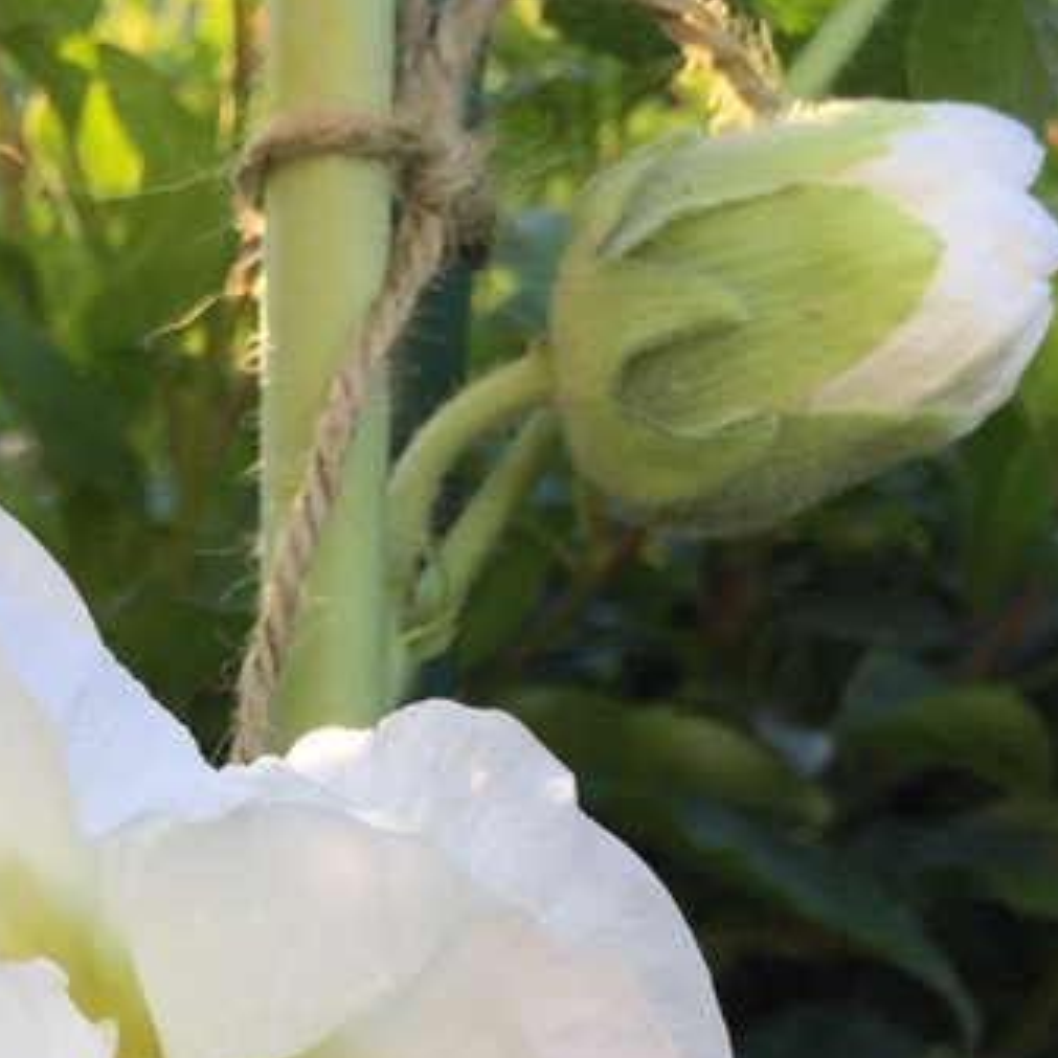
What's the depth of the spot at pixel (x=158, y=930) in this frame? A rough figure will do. ~25 centimetres
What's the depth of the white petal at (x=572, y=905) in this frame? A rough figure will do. ~25 centimetres
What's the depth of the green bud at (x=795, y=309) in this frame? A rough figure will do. ~28 centimetres
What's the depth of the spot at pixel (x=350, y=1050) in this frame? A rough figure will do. ~26 centimetres
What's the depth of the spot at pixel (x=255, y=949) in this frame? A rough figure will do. ~25 centimetres
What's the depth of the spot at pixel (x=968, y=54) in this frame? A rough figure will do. ~38 centimetres
